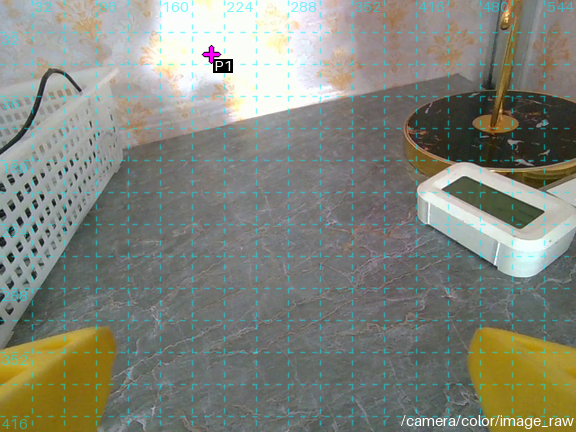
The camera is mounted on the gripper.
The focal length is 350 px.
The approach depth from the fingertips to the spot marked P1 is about 41 cm.
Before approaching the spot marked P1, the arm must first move 10 cm left and 6 cm up.
